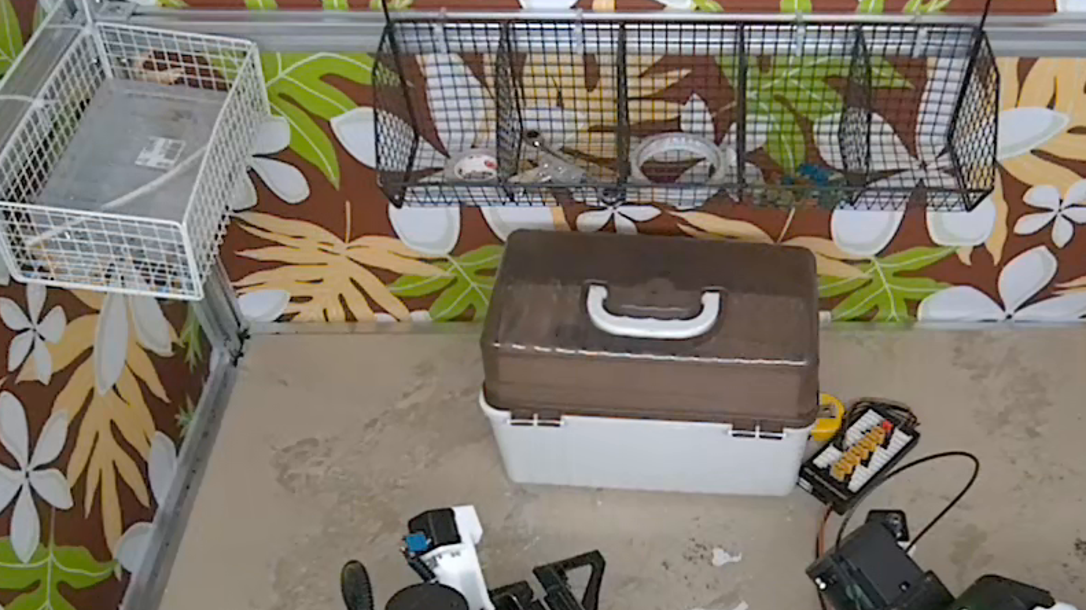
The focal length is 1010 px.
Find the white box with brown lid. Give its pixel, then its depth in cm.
(608, 360), 91.3 cm
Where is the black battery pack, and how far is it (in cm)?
(875, 436), 110.1 cm
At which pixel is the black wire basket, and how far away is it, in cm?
(514, 106), 99.6 cm
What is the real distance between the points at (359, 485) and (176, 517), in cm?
21.7
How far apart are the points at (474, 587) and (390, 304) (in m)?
0.580
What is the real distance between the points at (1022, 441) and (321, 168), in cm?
82.9
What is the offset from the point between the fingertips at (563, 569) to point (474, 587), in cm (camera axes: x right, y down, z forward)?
-6.0, 0.2, -8.8
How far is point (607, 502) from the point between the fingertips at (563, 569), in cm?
22.0
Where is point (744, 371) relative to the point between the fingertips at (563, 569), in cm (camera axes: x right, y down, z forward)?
15.9, -17.2, 4.2
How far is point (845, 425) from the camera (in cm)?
110.9
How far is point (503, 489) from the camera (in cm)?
108.0
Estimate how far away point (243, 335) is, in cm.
124.9
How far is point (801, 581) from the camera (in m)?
1.013
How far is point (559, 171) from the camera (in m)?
0.969
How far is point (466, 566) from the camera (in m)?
0.779
